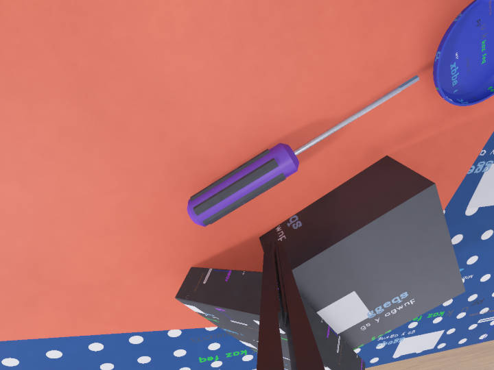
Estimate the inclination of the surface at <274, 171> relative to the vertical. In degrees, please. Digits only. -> 83
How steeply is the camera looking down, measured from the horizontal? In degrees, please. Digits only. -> 59
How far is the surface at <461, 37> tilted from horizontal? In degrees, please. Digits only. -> 0
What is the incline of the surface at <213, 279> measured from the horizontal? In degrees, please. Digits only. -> 90
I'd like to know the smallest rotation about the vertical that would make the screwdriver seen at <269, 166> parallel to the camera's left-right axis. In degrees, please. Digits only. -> 31
